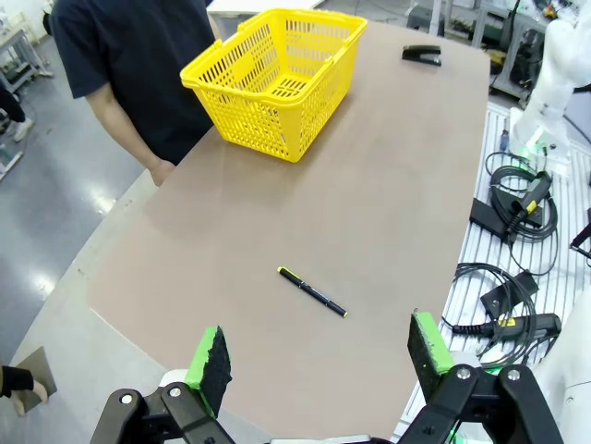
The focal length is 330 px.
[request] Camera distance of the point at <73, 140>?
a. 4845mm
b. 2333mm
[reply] b.
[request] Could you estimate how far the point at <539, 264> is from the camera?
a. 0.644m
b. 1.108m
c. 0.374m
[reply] a.
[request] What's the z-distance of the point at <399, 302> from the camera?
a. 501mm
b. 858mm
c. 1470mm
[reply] a.
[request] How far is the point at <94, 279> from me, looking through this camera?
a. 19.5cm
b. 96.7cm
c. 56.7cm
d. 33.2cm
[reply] c.
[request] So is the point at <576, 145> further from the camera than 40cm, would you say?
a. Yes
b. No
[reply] a.
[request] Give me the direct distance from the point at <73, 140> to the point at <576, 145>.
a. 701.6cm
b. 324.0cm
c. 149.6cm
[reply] b.
